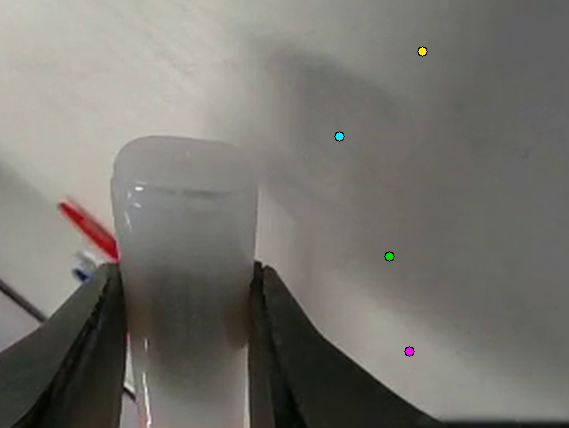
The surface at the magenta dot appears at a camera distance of 21 centimeters.
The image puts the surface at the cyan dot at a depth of 16 centimeters.
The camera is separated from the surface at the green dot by 18 centimeters.
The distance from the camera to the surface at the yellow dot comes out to 14 centimeters.
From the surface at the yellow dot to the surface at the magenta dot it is 10 centimeters.
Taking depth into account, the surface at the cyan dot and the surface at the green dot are 4 centimeters apart.
